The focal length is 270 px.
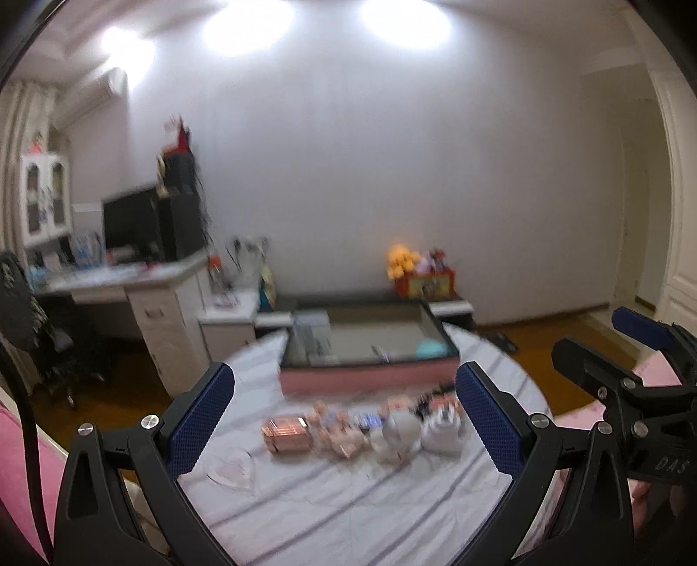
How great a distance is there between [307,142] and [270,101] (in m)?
0.350

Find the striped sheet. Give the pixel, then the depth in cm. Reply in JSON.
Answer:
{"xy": [331, 514], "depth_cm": 19.5}

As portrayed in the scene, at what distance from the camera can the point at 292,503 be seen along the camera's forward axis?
206 mm

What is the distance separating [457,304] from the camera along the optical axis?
1373mm

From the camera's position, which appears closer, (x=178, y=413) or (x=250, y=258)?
(x=178, y=413)

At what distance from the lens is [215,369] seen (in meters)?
0.094

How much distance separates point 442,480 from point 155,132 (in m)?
2.024

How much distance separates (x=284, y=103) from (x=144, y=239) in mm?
1134

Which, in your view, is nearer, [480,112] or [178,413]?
[178,413]

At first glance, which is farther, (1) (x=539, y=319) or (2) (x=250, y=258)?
(1) (x=539, y=319)

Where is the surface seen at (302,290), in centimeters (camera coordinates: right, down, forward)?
(-23.9, 1.8, 159.7)

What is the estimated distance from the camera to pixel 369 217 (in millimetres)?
1486

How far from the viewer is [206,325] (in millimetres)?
1218

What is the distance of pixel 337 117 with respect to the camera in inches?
50.81

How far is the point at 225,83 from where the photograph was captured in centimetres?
115.1

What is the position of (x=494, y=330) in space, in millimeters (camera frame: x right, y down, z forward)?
(1143, 328, 1779)

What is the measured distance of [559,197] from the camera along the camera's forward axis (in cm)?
151.0

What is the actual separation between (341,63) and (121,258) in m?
1.859
